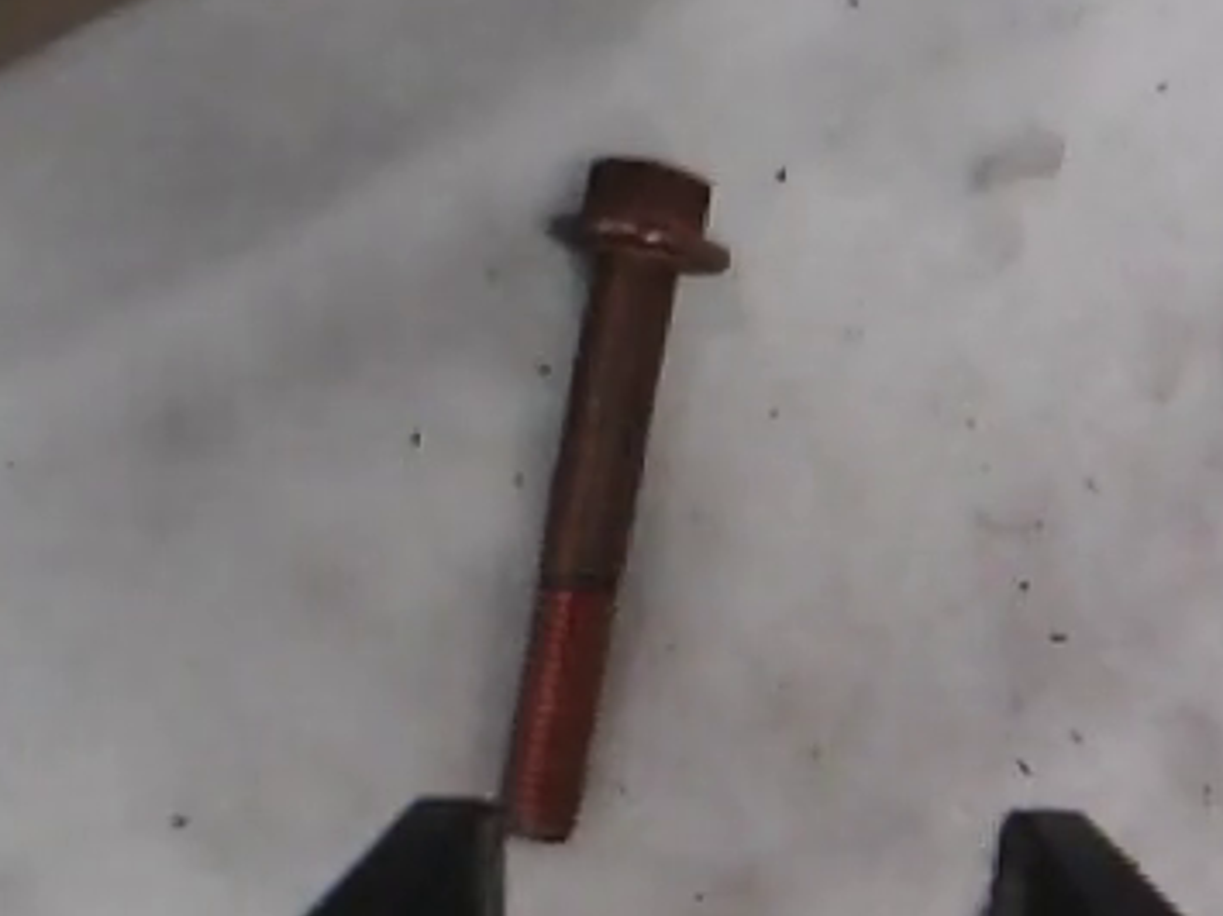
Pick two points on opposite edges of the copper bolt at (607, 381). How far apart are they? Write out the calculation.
Actual span ≈ 6.5 cm
Opposite edges: (510, 740), (666, 165)
Span in pixels = sqrt((666 - 510)^2 + (740 - 165)^2) = 596 px
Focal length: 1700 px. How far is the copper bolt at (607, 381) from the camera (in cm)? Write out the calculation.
Depth = focal length * actual span / span in pixels = 1700 * 6.5 / 596 = 18.5 cm
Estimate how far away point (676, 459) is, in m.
0.20
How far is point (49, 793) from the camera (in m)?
0.18
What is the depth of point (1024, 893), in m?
0.10
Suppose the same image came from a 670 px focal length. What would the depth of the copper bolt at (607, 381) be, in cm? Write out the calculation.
Depth = focal length * actual span / span in pixels = 670 * 6.5 / 596 = 7.3 cm
